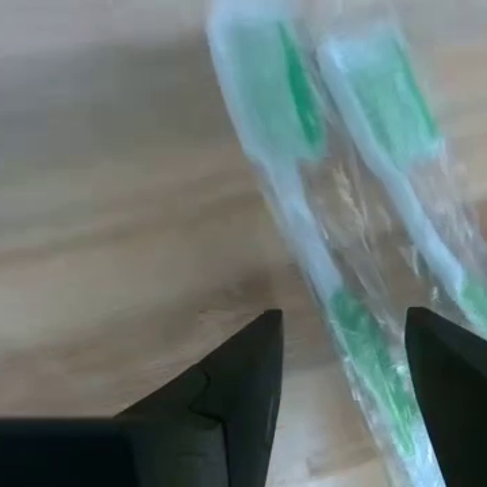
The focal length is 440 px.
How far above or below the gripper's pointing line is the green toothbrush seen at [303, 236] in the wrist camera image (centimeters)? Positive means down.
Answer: -2.1
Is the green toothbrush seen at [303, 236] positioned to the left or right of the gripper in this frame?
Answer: left
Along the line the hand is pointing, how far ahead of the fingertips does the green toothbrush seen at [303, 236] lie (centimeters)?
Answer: 0.7
